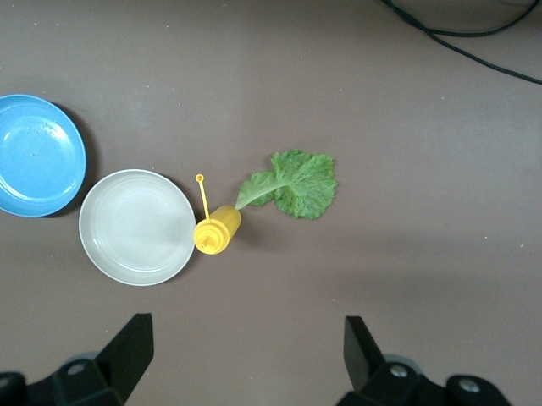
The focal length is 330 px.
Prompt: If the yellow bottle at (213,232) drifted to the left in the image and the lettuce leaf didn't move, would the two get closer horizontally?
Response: no

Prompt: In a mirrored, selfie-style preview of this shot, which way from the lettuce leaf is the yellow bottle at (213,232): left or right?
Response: right

